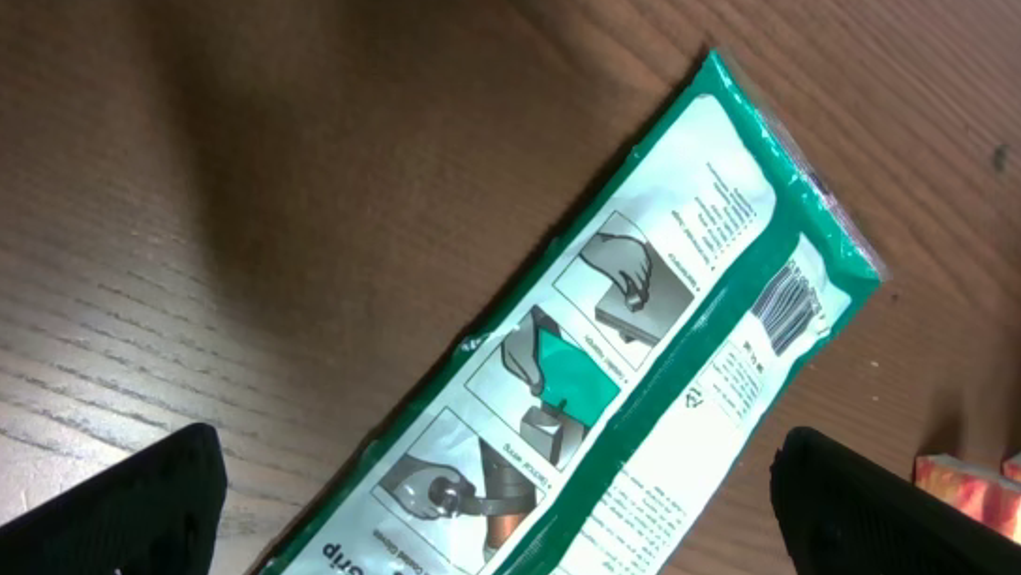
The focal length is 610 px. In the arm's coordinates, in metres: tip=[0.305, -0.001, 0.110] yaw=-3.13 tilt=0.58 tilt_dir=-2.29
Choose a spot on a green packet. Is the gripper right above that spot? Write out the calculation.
Green packet: at (539, 474)
Spot straight below the gripper: (348, 330)
Error right in the image ≈ 0.067 m
Error up in the image ≈ -0.055 m
Image right, in the arm's axes = (cos(yaw), sin(yaw)) = (cos(-3.13), sin(-3.13)) = (-1.000, -0.012)
Image up, in the arm's axes = (-sin(yaw), cos(yaw)) = (0.012, -1.000)
Move = error right * image right + error up * image up = 0.067 * (-1.000, -0.012) + (-0.055) * (0.012, -1.000) = (-0.068, 0.054) m
New position = tip + move = (0.305, -0.001) + (-0.068, 0.054) = (0.237, 0.053) m
Length of the move = sqrt((-0.068)^2 + 0.054^2) = 0.087 m
Lined up (within 0.02 m)? 0.087 >= 0.02, so no
